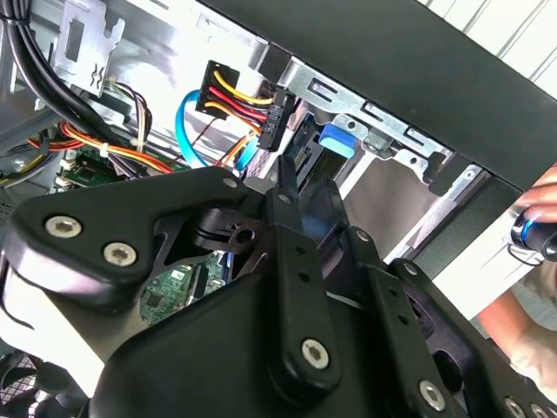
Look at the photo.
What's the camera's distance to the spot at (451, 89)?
Estimated at 0.130 m.

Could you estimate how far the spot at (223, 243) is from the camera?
Depth: 0.108 m.

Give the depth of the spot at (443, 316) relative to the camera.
Its depth is about 0.102 m.

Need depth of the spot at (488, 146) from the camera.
Close to 0.142 m.

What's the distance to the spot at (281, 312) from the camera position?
Estimated at 0.070 m.

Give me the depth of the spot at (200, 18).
Approximately 0.121 m.

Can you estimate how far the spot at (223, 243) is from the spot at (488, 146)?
Looks like 0.116 m.

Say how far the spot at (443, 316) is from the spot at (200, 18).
Roughly 0.127 m in a straight line.

